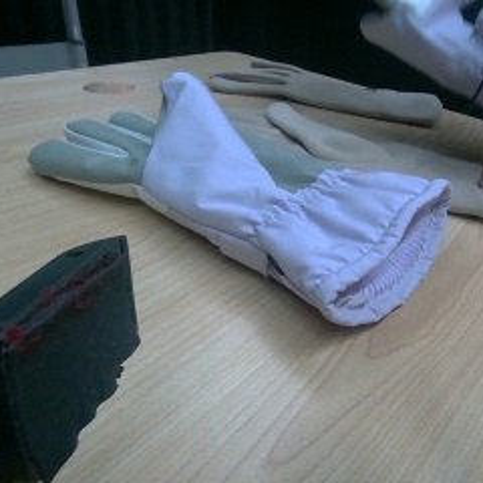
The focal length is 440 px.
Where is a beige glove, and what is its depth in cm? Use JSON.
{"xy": [272, 79], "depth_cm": 46.5}
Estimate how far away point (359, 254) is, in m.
0.179
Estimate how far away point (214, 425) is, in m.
0.142
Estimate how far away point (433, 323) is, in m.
0.192
